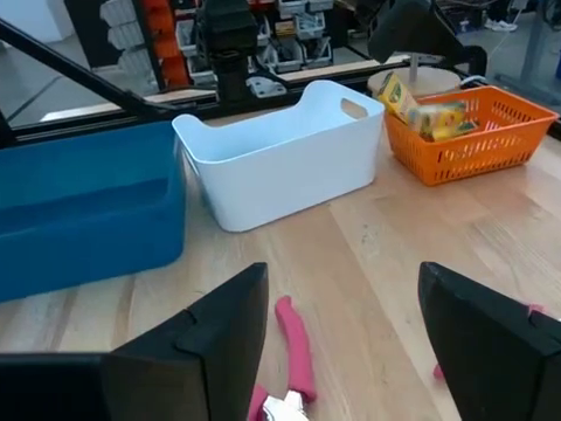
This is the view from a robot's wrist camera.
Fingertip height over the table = 5.5 in
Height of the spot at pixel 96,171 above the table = 1.2 in
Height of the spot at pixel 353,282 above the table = 0.0 in
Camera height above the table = 8.6 in
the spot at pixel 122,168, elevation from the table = 1.1 in
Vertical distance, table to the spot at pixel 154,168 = 0.8 in
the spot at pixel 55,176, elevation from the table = 1.3 in
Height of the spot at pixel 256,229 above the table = 0.0 in
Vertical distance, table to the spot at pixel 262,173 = 2.4 in
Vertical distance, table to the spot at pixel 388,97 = 3.2 in
